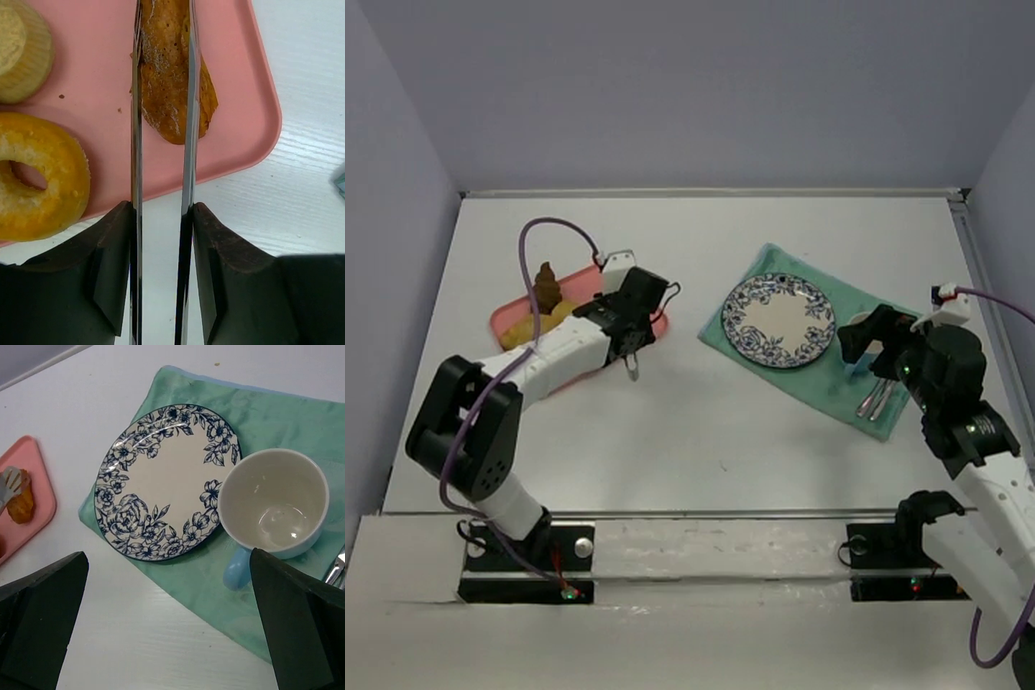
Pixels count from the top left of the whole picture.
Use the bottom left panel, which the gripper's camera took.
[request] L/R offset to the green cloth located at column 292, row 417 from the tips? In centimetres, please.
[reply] The side offset from the fingertips to the green cloth located at column 292, row 417 works out to 13.7 centimetres to the right.
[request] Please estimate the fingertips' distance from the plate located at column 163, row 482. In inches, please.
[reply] The Euclidean distance from the gripper fingertips to the plate located at column 163, row 482 is 9.4 inches.
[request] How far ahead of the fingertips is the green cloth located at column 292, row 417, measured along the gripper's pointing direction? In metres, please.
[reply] The remaining forward travel before the fingers are even with the green cloth located at column 292, row 417 is 0.215 metres.
